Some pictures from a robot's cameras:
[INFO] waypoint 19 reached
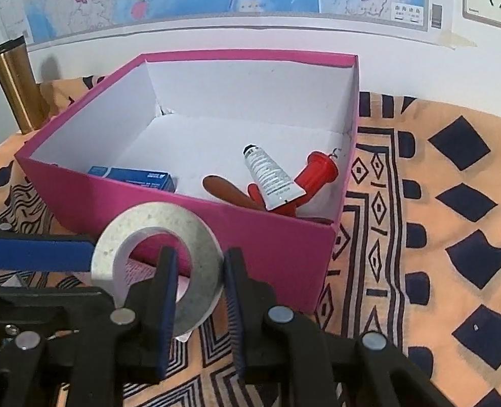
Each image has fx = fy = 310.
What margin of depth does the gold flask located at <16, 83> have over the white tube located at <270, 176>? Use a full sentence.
Taking the white tube located at <270, 176> as the reference, the gold flask located at <16, 83> is farther away by 13.4 cm.
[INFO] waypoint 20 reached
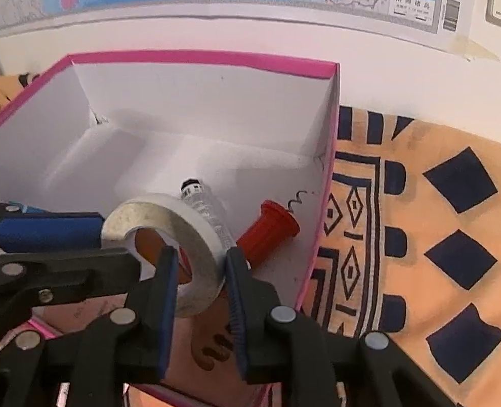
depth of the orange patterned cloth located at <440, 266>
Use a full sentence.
The orange patterned cloth located at <440, 266> is at a depth of 23.2 cm.
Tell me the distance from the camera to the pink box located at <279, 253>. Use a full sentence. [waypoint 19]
The distance from the camera to the pink box located at <279, 253> comes out to 18.1 cm.
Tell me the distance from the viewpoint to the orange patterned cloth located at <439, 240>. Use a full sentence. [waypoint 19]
The distance between the lens and the orange patterned cloth located at <439, 240> is 25.7 cm.
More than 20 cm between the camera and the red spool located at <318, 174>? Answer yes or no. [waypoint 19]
Yes.
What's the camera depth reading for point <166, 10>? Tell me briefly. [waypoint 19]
Point <166, 10> is at a depth of 38.0 cm.
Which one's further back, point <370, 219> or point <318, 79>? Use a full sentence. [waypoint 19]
Out of point <370, 219> and point <318, 79>, the one further from the camera is point <318, 79>.
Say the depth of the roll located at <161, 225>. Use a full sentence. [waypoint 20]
In camera coordinates, the roll located at <161, 225> has a depth of 12.9 cm.
